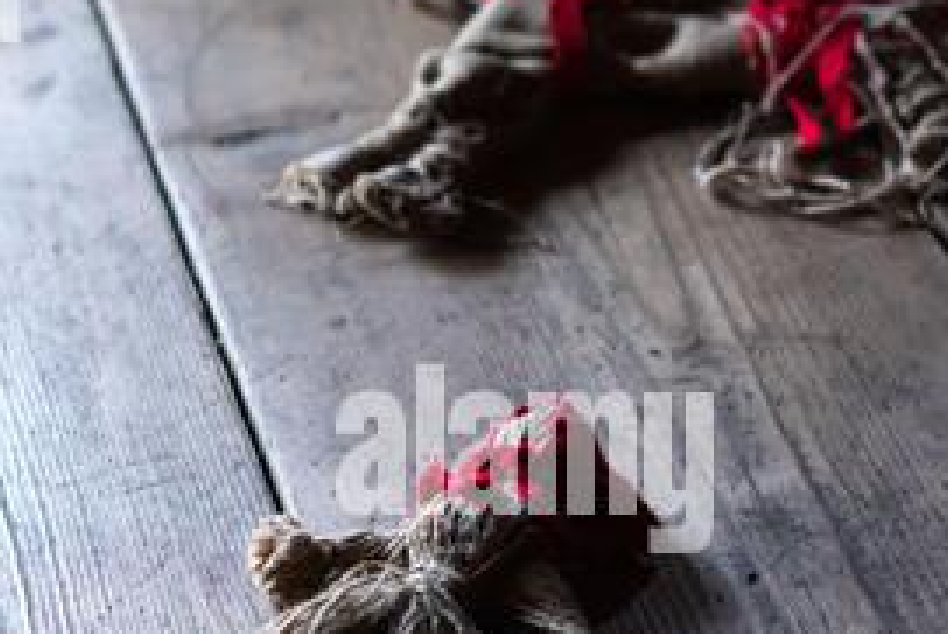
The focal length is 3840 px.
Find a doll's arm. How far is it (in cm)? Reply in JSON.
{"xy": [306, 558], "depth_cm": 103.2}
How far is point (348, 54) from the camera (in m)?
1.307
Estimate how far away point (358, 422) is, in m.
1.114
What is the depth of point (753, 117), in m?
1.257
